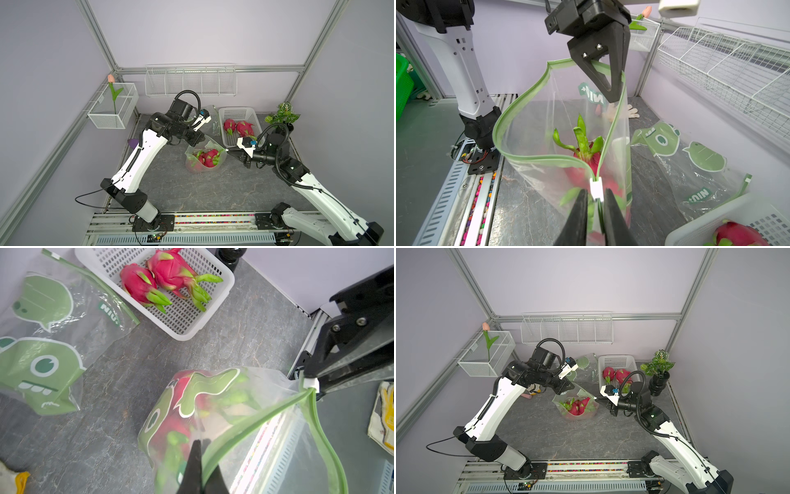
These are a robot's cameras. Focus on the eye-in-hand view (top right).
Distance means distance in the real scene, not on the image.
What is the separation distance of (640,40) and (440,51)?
0.599 meters

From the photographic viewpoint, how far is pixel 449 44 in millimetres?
260

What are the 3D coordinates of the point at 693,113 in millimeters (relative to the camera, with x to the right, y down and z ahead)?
(430, -25, 595)

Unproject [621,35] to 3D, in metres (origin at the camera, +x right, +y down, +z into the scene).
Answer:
(0.027, -0.077, 0.136)

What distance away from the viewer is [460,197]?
1.162ft

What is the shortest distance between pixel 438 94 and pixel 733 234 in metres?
1.087

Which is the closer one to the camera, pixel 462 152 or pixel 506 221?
pixel 506 221

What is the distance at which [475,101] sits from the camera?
33.9 cm

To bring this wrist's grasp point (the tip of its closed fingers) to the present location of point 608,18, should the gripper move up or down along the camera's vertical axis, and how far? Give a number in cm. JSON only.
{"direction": "up", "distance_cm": 13.5}

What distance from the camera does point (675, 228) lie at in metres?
0.366

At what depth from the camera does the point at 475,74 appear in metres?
0.319

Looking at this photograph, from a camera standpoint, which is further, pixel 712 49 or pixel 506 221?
pixel 712 49

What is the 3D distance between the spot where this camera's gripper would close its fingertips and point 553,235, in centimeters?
32.0

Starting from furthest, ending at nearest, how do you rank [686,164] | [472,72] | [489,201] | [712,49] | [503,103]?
[503,103]
[712,49]
[686,164]
[489,201]
[472,72]

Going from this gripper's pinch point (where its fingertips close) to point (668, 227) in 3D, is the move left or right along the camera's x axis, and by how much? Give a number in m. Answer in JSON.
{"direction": "right", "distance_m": 0.196}

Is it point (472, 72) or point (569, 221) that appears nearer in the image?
point (569, 221)

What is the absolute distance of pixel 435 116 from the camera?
533 millimetres

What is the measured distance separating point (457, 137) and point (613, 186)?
610 millimetres

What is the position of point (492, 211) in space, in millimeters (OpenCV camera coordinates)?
(-254, 216, 347)

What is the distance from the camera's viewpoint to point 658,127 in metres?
0.504

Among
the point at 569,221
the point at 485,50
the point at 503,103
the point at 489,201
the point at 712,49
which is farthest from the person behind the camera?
the point at 503,103

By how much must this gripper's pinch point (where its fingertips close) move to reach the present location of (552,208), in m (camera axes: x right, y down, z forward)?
(-0.109, 0.168, 0.268)

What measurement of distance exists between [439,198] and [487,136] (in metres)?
0.168

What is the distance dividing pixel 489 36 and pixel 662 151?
0.761 metres

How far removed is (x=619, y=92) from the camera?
6.32 inches

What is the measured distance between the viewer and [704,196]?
1.214 ft

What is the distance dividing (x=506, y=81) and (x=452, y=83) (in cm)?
38.0
